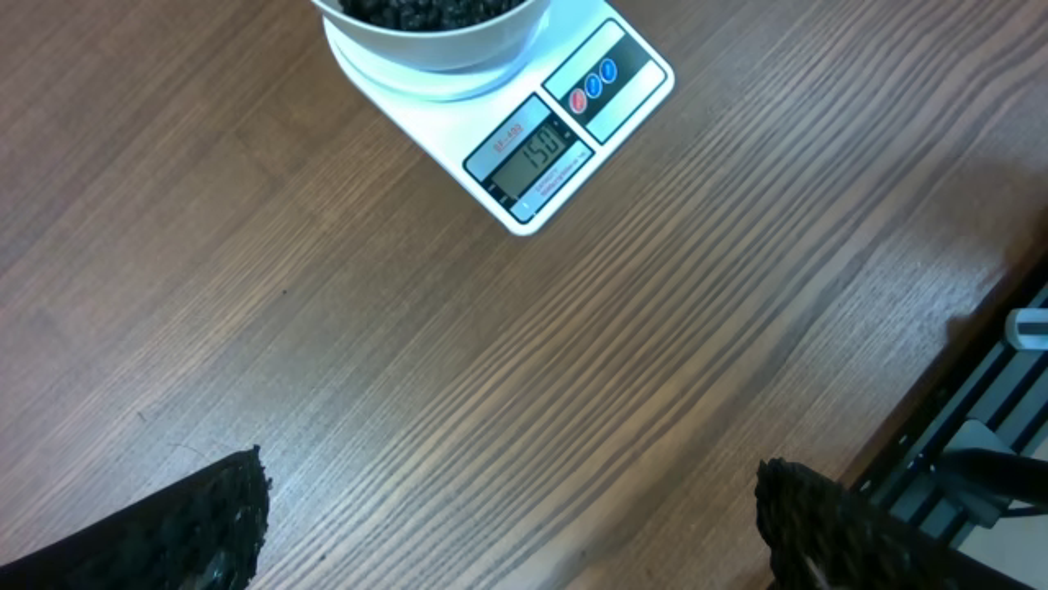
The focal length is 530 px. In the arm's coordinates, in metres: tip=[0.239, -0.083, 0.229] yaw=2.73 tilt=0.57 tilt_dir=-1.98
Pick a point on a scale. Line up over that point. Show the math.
Scale: at (521, 120)
Where the gripper would land: (524, 393)
Gap right in the picture ≈ -0.004 m
Gap up in the picture ≈ 0.169 m
Picture right, in the arm's axes = (cos(yaw), sin(yaw)) = (cos(2.73), sin(2.73)) = (-0.916, 0.400)
Picture up, in the arm's axes = (-sin(yaw), cos(yaw)) = (-0.400, -0.916)
Move = gap right × picture right + gap up × picture up = -0.004 × (-0.916, 0.400) + 0.169 × (-0.400, -0.916) = (-0.064, -0.156) m
New position = tip + move = (0.239, -0.083) + (-0.064, -0.156) = (0.175, -0.239) m
Distance to move = √((-0.064)² + (-0.156)²) = 0.169 m
Lined up before moving (within 0.02 m)? 0.169 ≥ 0.02, so no
